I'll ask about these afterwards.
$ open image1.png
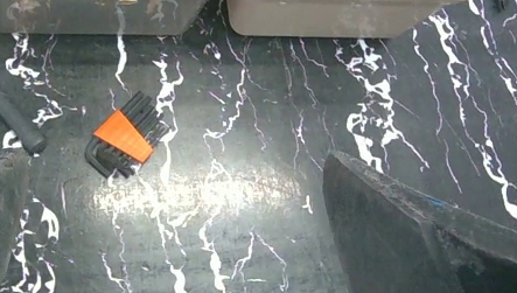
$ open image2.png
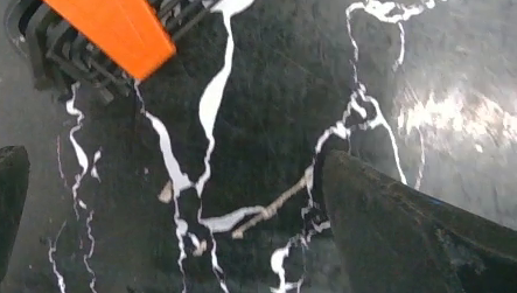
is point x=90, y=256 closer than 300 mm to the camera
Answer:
Yes.
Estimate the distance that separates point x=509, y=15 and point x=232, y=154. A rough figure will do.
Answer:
~90 mm.
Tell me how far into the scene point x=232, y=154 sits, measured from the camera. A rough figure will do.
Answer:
~168 mm.
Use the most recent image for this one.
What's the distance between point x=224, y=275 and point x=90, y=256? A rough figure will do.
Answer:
~50 mm.
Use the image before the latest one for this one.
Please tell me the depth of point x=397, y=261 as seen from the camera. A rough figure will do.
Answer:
~109 mm.
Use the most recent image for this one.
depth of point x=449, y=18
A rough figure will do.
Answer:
~151 mm.
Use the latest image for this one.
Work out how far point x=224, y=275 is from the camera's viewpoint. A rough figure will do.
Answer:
~184 mm.
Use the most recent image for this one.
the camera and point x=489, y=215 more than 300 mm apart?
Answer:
No.
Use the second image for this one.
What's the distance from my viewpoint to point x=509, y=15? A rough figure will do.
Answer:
~150 mm.
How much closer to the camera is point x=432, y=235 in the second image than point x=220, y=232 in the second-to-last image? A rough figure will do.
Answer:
346 mm.
